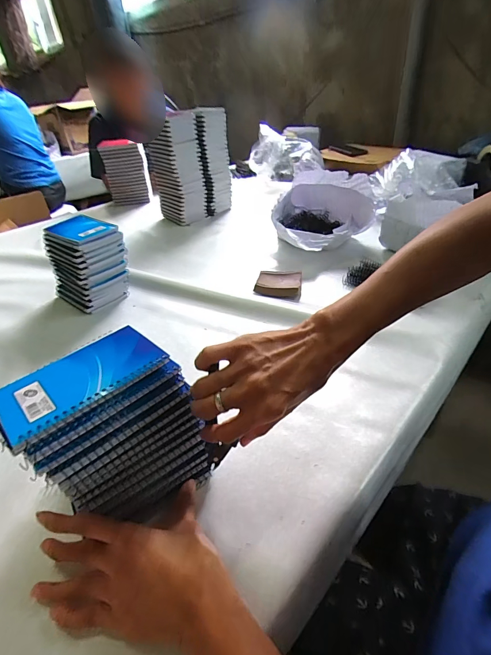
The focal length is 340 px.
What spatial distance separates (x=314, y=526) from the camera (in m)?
0.319

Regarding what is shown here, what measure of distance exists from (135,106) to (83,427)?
165.0 cm

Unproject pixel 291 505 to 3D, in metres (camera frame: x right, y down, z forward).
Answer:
(0.046, 0.175, 0.337)

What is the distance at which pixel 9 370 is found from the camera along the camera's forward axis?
550 mm

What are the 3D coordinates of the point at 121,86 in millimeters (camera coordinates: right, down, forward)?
(-519, -1011, 1432)

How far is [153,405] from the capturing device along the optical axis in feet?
1.008

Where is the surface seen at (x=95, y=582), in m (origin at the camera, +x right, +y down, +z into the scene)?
(-0.122, 0.207, 0.280)

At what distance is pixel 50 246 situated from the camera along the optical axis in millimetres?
683

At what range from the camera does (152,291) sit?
2.400 feet

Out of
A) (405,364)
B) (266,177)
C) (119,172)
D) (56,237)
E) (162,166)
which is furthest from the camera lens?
(266,177)

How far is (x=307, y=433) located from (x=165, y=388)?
7.37 inches

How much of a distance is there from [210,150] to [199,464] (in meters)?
0.960

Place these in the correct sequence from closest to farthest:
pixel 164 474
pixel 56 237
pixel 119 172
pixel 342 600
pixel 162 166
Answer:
1. pixel 164 474
2. pixel 342 600
3. pixel 56 237
4. pixel 162 166
5. pixel 119 172

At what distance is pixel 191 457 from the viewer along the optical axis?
1.159 ft

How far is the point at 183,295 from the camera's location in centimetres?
70.9

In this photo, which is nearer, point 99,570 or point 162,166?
point 99,570

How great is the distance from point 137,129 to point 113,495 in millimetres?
1752

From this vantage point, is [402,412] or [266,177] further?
[266,177]

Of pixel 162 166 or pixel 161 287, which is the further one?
pixel 162 166

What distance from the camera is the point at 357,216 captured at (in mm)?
856

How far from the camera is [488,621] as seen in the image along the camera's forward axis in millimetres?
277

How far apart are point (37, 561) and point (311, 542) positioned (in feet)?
0.823

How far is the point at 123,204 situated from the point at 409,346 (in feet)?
4.091
